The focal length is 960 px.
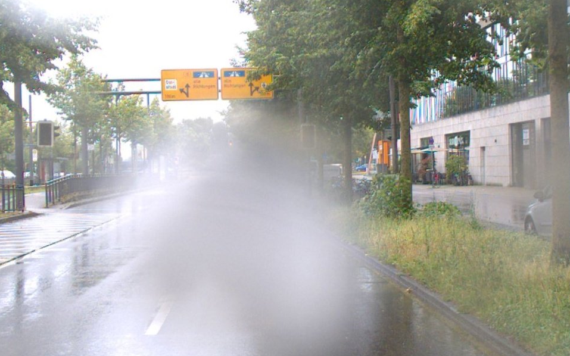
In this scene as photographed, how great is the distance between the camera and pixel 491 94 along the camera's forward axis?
19.8 m

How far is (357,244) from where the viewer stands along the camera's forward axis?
61.4 ft

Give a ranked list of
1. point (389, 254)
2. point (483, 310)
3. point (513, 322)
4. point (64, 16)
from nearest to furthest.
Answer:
point (513, 322) → point (483, 310) → point (389, 254) → point (64, 16)

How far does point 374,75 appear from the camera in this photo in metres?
23.8

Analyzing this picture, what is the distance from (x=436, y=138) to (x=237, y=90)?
89.8ft

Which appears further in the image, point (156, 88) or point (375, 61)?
point (156, 88)

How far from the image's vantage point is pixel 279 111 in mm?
61897

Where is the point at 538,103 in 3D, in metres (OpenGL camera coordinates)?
(13.83, 3.84, -51.97)

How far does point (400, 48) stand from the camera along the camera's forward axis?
804 inches

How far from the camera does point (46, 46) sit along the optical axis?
1112 inches

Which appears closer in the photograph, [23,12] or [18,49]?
[18,49]

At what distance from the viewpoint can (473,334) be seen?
938 centimetres

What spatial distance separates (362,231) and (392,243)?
2751 millimetres

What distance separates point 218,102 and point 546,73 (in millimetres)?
46618

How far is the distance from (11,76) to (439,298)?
20698 millimetres

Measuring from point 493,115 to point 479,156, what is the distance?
4794mm

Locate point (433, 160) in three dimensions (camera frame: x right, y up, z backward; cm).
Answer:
(1202, 133, -7723)

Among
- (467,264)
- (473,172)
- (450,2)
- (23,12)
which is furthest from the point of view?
(473,172)

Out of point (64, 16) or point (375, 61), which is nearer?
point (375, 61)

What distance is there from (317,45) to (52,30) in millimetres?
8564

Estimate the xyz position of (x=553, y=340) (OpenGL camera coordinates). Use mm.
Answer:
(2055, -1186, -7328)

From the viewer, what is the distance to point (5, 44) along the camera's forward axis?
28293 millimetres

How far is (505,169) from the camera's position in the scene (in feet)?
193
